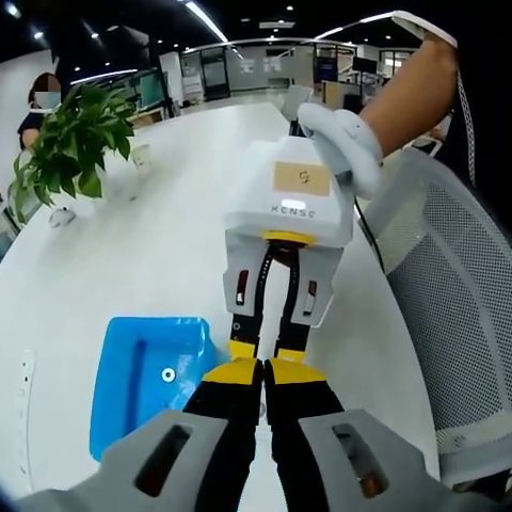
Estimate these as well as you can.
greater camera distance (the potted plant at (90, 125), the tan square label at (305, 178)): the potted plant
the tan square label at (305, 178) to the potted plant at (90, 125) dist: 51 centimetres
